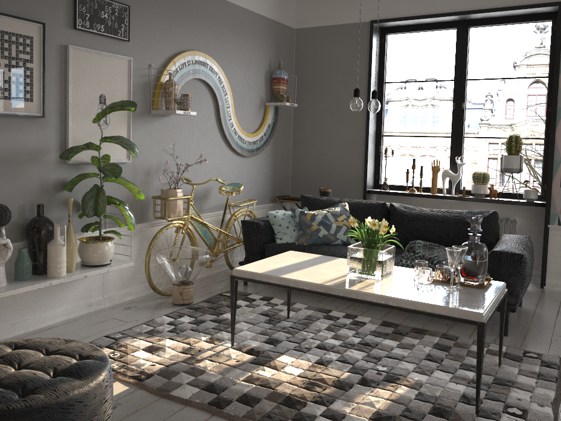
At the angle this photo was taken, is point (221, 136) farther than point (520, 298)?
Yes

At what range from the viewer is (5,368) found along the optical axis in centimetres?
215

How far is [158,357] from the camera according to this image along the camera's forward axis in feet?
10.2

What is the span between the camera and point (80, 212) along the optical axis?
3784 millimetres

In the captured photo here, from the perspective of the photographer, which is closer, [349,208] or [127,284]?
[127,284]

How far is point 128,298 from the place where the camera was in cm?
424

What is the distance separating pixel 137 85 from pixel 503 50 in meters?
34.0

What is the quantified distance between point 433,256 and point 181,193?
2018 millimetres

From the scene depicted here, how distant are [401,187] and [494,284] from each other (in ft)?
9.50

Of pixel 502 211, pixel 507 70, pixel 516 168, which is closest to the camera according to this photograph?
pixel 516 168

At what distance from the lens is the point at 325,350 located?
3.33 metres

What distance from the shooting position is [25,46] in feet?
10.7

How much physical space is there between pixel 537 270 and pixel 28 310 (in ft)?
15.1

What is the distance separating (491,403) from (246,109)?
12.0 feet

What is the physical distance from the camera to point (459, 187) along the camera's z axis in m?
5.59

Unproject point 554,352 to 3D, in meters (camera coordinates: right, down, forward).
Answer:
(1.74, 0.90, 3.49)

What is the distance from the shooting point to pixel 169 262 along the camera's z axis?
398 cm

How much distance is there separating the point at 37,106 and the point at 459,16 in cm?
401

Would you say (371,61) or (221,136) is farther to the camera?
(371,61)

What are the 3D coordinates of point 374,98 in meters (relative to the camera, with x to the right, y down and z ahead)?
(0.55, -0.66, 3.12)

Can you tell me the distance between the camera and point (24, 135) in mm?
3344

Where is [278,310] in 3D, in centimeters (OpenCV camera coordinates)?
(-2, 75, 406)

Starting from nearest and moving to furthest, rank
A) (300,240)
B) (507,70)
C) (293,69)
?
(300,240), (293,69), (507,70)
